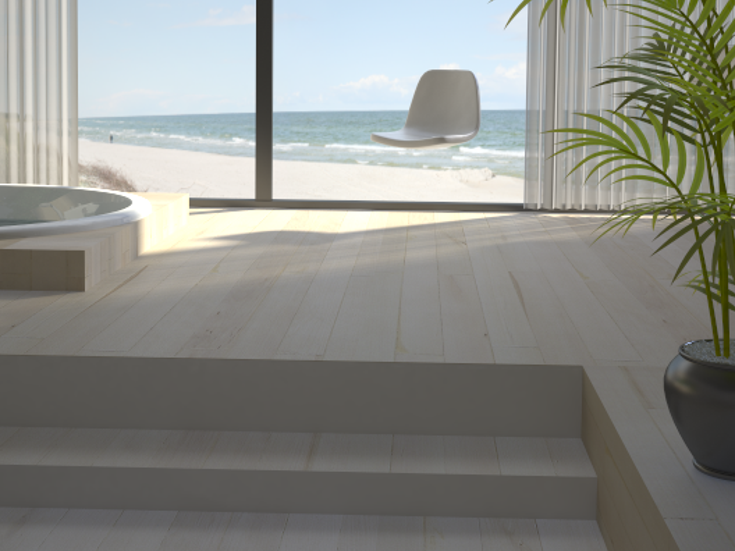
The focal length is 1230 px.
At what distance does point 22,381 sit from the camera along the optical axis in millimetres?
2949

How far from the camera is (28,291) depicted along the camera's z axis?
12.2 feet

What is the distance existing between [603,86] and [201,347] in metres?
3.18

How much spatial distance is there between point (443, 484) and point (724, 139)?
930 millimetres

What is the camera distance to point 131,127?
15.6 m

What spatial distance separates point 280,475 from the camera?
2678mm

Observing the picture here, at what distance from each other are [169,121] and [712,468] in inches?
557

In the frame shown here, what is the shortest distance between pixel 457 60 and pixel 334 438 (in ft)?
43.8

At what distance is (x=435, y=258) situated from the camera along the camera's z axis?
14.6ft

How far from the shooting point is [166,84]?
15.6 metres

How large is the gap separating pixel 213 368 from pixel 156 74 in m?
13.2

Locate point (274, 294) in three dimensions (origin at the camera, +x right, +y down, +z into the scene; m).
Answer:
(-0.28, 0.05, 3.73)

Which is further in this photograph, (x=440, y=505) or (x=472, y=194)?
(x=472, y=194)

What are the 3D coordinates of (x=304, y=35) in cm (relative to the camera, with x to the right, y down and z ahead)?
(-82, -311, 1580)

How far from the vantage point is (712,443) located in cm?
206

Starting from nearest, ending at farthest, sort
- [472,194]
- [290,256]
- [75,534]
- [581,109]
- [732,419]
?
[732,419], [75,534], [290,256], [581,109], [472,194]

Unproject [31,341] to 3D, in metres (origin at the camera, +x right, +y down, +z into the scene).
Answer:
(-0.83, 0.16, 3.08)

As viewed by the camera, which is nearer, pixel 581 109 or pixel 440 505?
pixel 440 505

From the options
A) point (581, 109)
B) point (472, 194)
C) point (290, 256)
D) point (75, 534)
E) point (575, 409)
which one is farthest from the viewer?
point (472, 194)

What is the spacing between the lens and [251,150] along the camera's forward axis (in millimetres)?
15988

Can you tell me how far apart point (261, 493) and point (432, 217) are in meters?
3.04

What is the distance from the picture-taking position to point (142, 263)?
14.0ft
